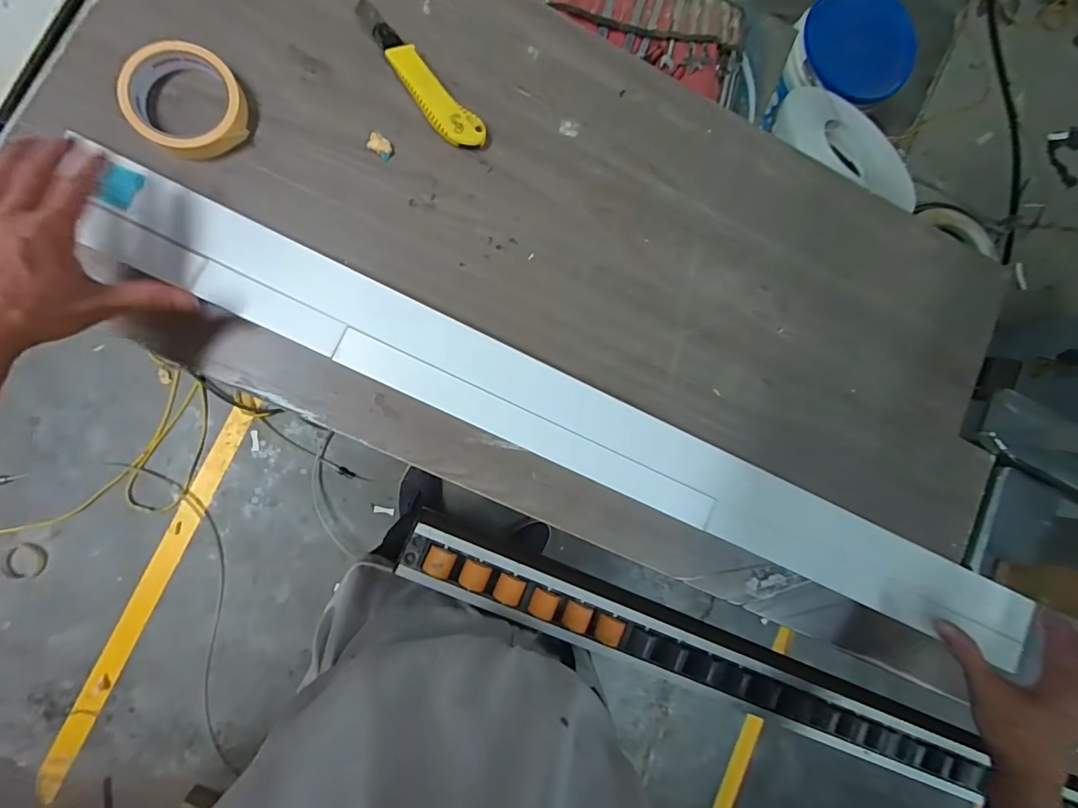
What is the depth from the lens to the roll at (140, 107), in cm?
43.1
